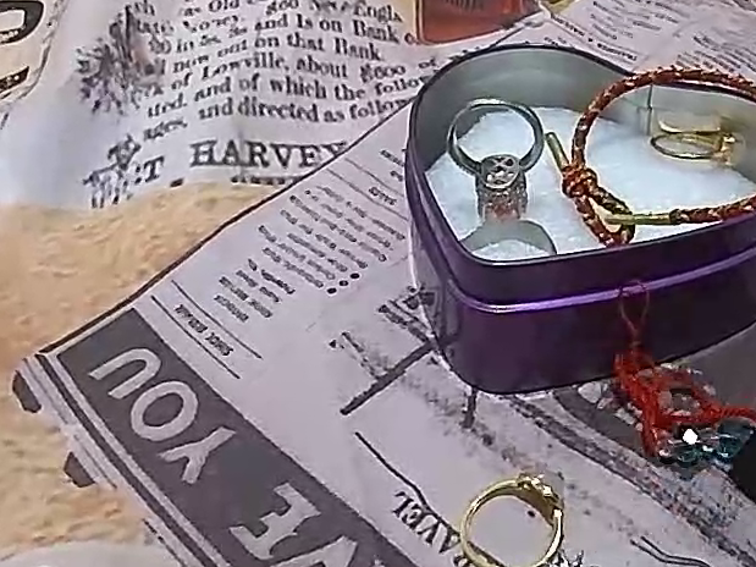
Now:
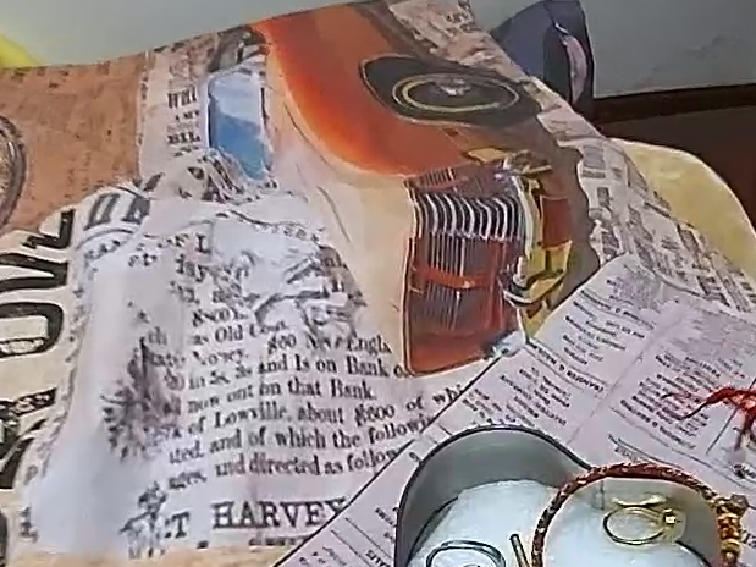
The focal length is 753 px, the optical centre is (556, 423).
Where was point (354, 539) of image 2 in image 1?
[355, 177]
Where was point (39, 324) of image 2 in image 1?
[16, 17]
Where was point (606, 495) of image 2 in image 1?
[653, 118]
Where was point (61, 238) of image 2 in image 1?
out of view
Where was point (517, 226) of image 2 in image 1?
out of view
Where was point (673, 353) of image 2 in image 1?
[711, 37]
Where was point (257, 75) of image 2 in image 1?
out of view
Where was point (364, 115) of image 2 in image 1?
out of view
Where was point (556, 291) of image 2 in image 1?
out of view
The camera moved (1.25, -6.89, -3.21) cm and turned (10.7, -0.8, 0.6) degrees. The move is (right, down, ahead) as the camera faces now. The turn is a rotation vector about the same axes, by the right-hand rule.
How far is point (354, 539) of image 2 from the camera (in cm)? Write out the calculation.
Same point in image 1: (355, 177)
Lens distortion: too large to triangulate
Estimated depth ≈ 24.2 cm
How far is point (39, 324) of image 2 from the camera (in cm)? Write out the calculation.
Same point in image 1: (16, 17)
Lens distortion: too large to triangulate
Estimated depth ≈ 25.3 cm
